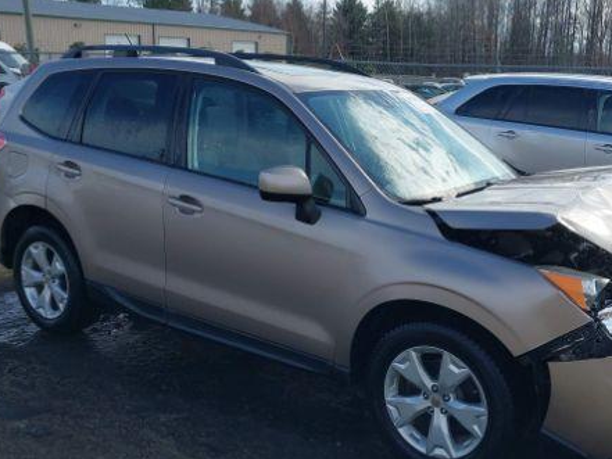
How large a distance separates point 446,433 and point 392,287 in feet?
2.24

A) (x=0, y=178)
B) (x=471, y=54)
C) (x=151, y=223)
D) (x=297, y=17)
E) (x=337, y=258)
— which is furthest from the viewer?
(x=297, y=17)

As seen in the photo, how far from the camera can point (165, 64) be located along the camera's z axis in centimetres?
452

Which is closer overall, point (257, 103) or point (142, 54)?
point (257, 103)

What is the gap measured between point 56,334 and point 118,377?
0.81m

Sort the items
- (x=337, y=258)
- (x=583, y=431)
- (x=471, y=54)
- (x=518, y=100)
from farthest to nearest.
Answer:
(x=471, y=54), (x=518, y=100), (x=337, y=258), (x=583, y=431)

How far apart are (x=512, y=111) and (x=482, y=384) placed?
5.79 m

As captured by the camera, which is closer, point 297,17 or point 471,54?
point 471,54

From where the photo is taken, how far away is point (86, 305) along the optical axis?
16.3 ft

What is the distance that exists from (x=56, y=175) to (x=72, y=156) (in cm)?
18

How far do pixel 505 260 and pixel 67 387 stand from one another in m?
2.64

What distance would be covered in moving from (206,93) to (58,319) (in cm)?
186

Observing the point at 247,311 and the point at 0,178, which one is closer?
the point at 247,311

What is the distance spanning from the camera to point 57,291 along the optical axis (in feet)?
16.5

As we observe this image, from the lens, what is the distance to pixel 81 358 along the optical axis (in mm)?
4836

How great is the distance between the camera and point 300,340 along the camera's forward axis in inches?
149

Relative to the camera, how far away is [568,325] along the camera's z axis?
297 centimetres

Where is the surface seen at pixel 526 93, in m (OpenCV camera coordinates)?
(2.46, -1.52, 8.31)

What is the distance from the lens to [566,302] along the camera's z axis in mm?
2976

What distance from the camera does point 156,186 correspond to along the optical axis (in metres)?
4.28

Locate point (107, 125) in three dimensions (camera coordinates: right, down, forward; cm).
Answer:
(-120, -63, 470)

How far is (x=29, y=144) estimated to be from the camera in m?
5.04

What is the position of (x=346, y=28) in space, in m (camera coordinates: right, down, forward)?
(3.25, -16.26, 61.11)
